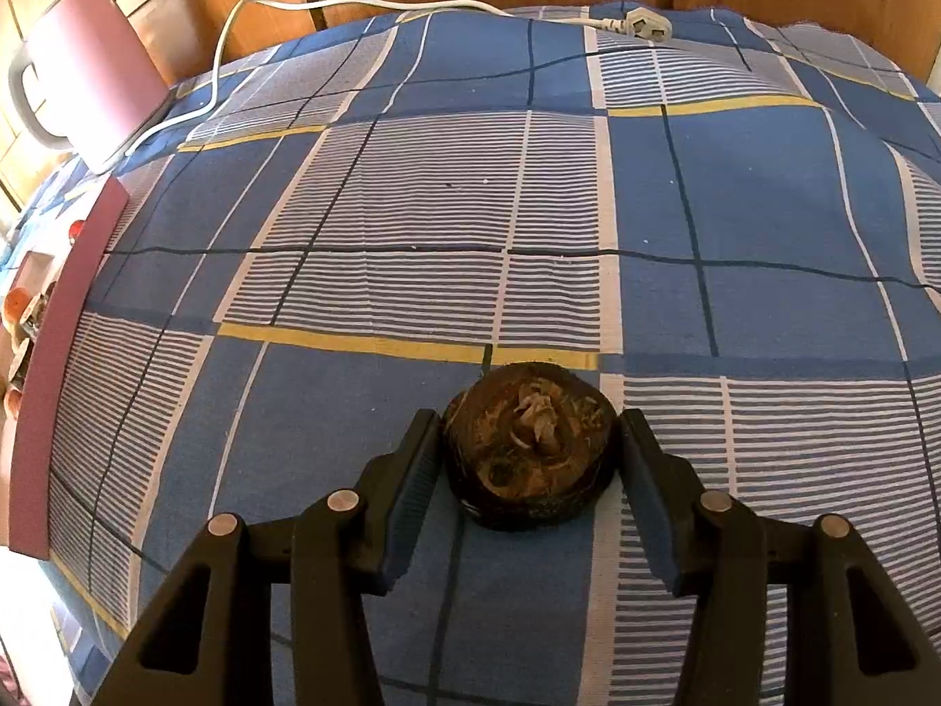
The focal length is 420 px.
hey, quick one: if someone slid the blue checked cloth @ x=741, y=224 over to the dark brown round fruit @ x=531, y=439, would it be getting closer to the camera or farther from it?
closer
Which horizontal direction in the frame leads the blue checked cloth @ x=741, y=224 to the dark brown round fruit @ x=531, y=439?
left
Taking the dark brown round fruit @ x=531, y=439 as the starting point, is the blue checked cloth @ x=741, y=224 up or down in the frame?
up
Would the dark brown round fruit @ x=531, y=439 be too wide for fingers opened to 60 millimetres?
No.
